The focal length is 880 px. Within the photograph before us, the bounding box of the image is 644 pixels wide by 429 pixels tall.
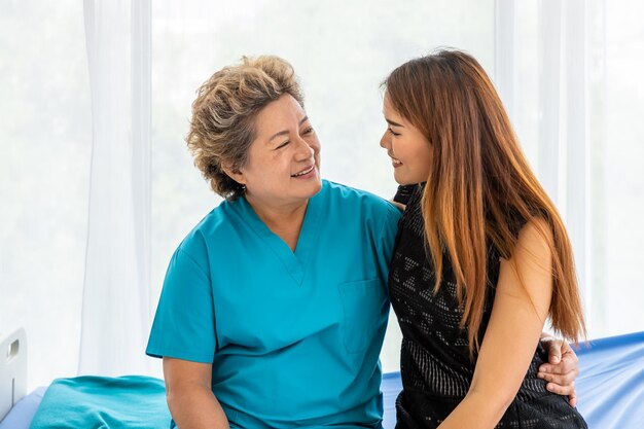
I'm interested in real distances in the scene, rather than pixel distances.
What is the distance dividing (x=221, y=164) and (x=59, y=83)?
1696mm

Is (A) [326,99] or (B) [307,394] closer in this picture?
(B) [307,394]

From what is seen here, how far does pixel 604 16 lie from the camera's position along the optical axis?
3670mm

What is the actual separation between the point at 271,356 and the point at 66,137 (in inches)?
72.9

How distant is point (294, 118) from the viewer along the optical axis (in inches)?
71.0

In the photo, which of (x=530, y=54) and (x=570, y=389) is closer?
(x=570, y=389)

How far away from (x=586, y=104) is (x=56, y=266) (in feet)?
7.29

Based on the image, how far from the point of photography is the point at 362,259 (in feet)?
6.09

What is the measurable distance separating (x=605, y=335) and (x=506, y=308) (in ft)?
8.06

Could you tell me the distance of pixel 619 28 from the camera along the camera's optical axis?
3.72 metres

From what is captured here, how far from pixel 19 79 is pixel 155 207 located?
0.69 m

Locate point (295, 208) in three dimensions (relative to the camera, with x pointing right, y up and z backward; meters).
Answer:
(-0.06, 0.01, -1.87)

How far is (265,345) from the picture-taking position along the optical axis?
1777mm

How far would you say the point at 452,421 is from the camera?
153 cm

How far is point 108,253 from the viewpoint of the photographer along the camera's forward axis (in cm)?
317

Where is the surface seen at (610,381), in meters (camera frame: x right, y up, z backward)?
(0.77, -0.45, -2.35)

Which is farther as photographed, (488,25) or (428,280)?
(488,25)

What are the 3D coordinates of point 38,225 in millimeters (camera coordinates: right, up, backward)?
(-1086, -43, -3367)

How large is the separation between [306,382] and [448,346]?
32 centimetres

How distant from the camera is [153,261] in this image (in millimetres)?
3381

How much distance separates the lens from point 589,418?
210cm
